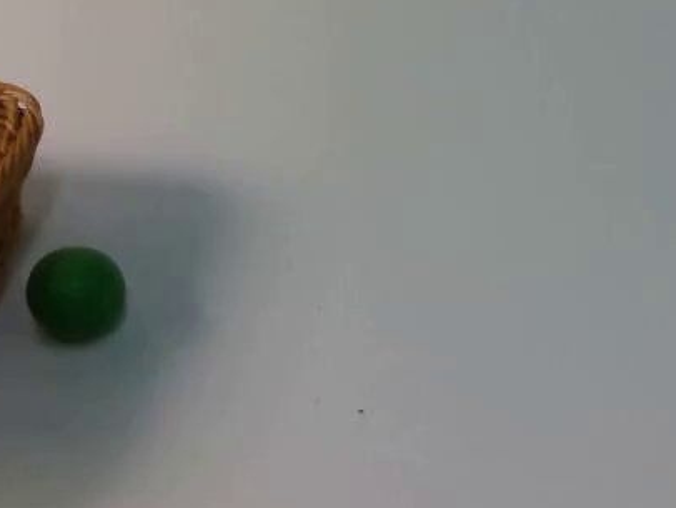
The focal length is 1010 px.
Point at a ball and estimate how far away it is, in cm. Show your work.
Pixel: (75, 293)
Endpoints: (75, 247), (75, 345)
Span in pixels = 345 - 247 = 98 px
Actual span: about 4.7 cm
Distance = focal length * actual span / span in pixels = 1010 * 4.7 / 98 = 48.4 cm
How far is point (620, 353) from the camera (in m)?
0.48
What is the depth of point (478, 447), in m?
0.44
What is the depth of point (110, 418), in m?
0.46
